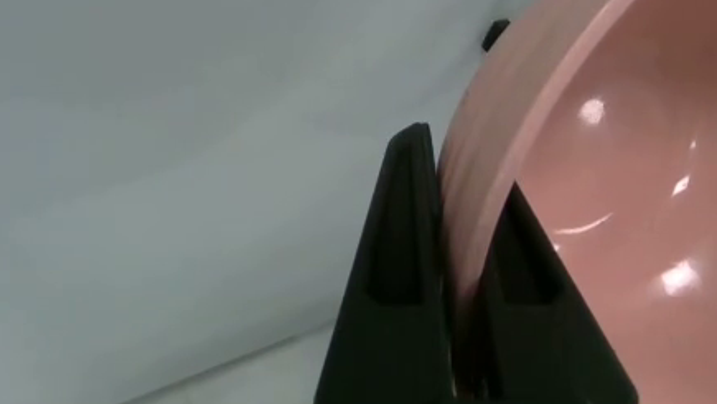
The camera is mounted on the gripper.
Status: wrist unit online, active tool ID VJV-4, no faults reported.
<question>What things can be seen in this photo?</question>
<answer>A pink bowl, black gripper fingers, a small dark object by the bowl's rim and a pale grey-white background.</answer>
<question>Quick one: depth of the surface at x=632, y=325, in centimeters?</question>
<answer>16.7 cm</answer>
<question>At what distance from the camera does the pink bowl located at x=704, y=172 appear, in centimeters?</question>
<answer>15.9 cm</answer>
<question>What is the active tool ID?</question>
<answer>VJV-4</answer>
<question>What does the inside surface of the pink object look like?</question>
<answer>Smooth and glossy, with bright reflections</answer>
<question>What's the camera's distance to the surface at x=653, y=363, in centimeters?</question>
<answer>16.4 cm</answer>
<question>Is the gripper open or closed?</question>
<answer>The gripper is closed on the rim of the pink bowl.</answer>
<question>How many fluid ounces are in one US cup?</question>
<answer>8 fluid ounces</answer>
